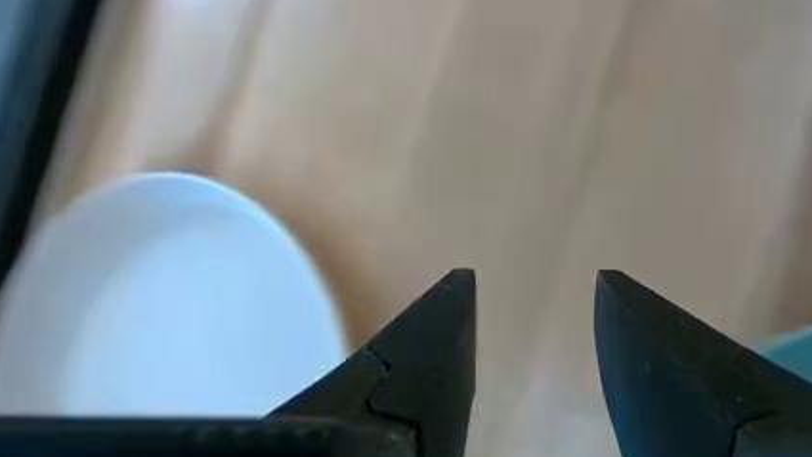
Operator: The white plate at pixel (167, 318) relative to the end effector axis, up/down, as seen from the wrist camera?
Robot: Down by 9 centimeters.
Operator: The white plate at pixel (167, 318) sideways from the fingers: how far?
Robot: Left by 15 centimeters.
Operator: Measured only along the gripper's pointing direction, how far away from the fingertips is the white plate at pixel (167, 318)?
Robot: Around 14 centimeters.
